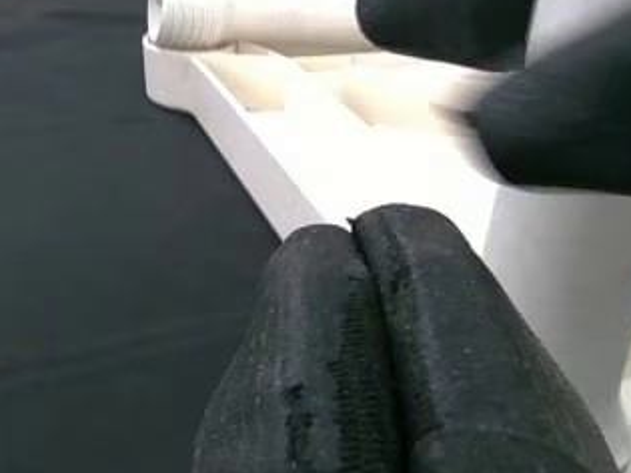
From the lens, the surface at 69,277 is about 294 mm away.
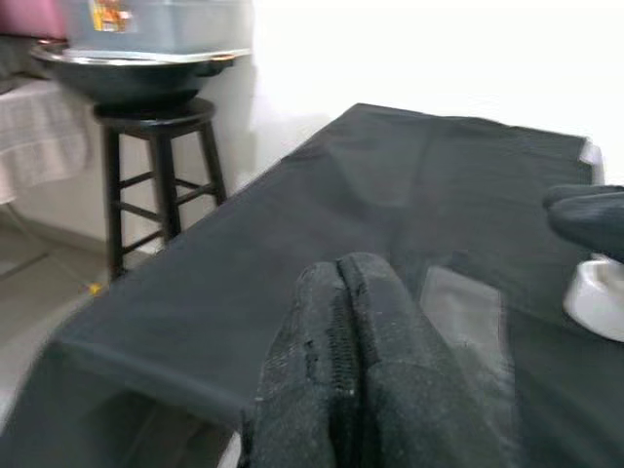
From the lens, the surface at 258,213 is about 402 mm away.
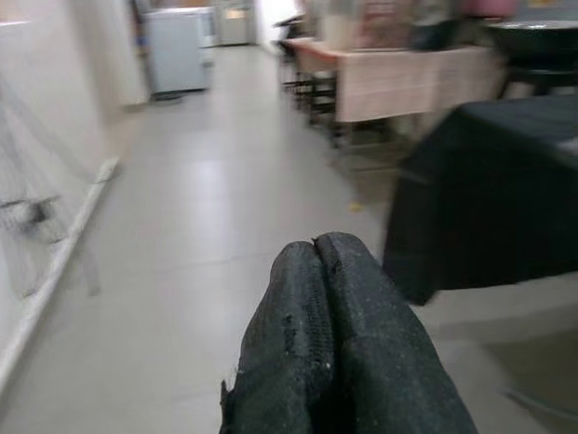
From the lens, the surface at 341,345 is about 62 mm away.
